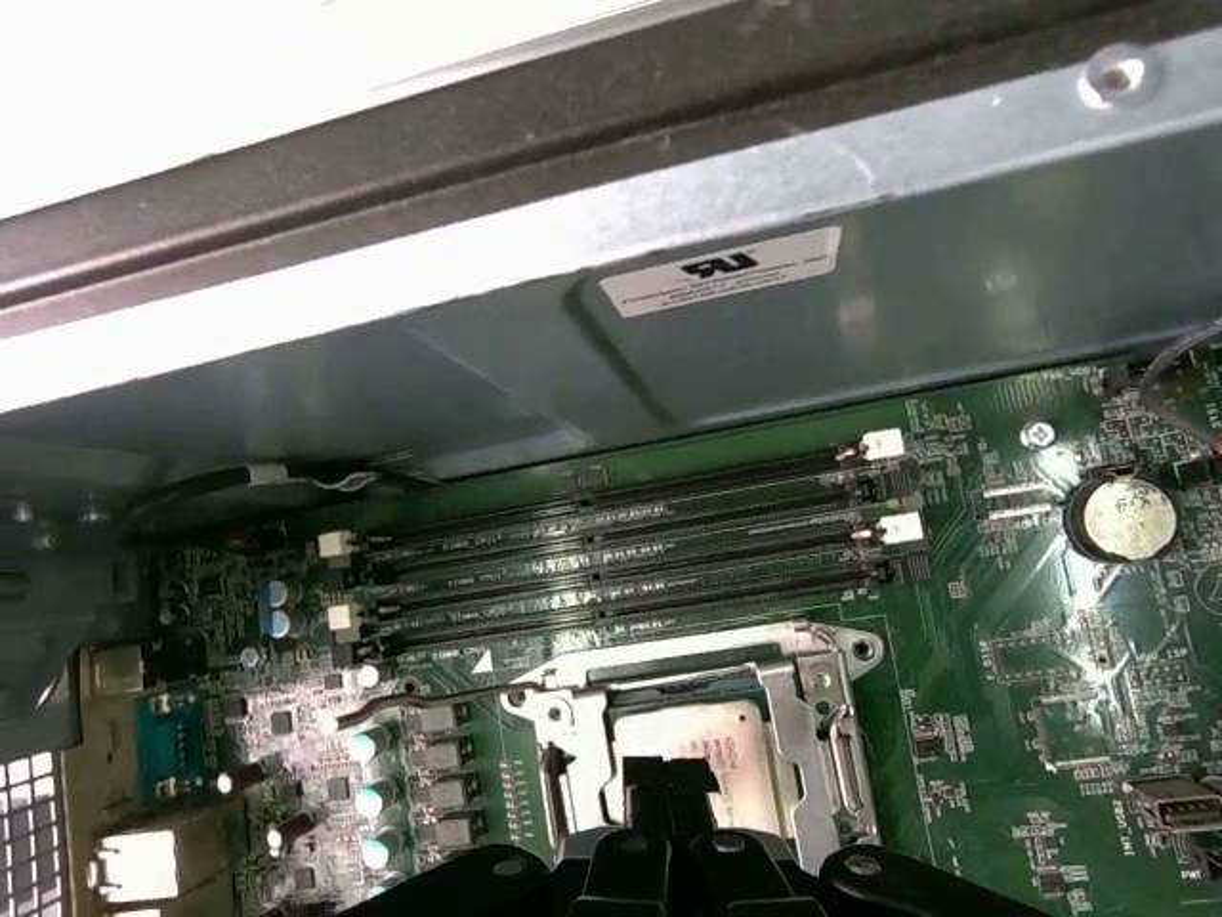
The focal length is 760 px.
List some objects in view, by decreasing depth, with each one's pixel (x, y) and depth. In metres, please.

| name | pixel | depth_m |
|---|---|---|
| black cable | [327, 476] | 0.201 |
| silver screw | [1037, 434] | 0.190 |
| green motherboard | [1026, 572] | 0.188 |
| black cable | [1148, 392] | 0.171 |
| silver screw | [726, 841] | 0.117 |
| silver screw | [516, 866] | 0.108 |
| silver screw | [860, 864] | 0.107 |
| silver screw | [1127, 75] | 0.054 |

